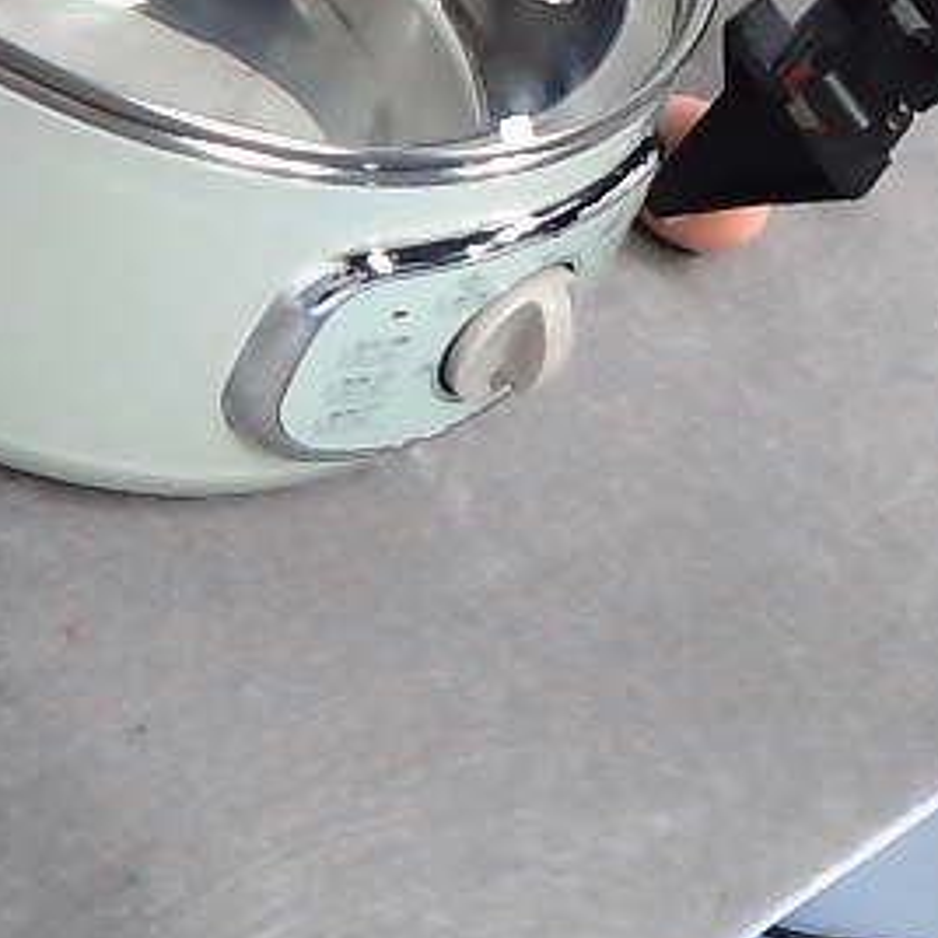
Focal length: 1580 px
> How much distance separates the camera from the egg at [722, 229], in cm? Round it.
It's 53 centimetres away.
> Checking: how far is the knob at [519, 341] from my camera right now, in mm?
The depth is 360 millimetres.
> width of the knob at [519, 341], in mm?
Somewhere near 33 millimetres.
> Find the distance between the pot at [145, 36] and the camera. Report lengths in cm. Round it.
About 48 centimetres.
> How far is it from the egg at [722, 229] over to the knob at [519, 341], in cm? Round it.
It's about 19 centimetres.
